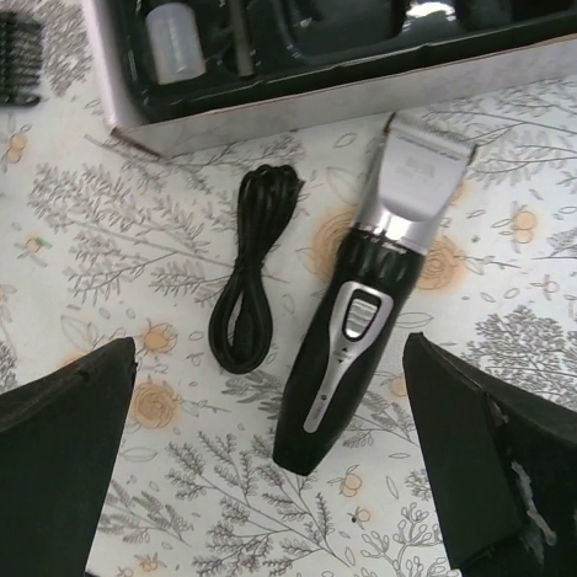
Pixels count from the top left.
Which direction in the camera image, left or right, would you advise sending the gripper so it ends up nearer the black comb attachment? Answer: left
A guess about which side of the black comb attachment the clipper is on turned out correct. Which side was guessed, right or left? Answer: right
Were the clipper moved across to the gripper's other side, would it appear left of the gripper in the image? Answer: yes
